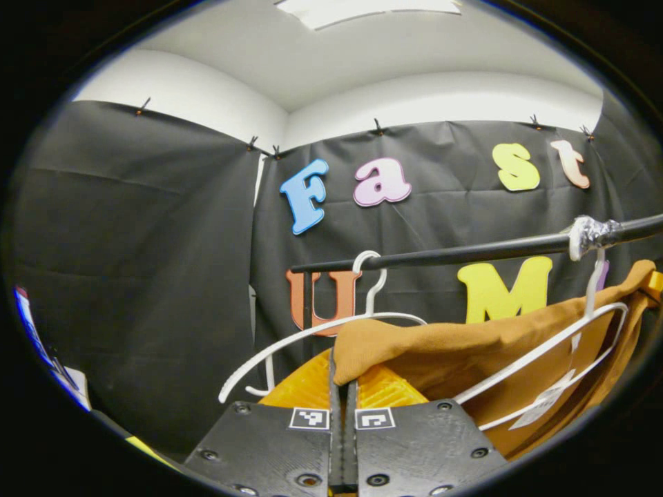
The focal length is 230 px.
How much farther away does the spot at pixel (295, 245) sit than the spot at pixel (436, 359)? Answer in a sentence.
I'd say 29 inches.
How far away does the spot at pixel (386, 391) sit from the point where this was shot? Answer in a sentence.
Its depth is about 3 inches.
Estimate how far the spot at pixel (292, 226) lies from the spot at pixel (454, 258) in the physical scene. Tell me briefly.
~30 inches
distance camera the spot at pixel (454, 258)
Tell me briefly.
Close to 7 inches.
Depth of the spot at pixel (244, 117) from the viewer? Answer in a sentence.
That's 54 inches.
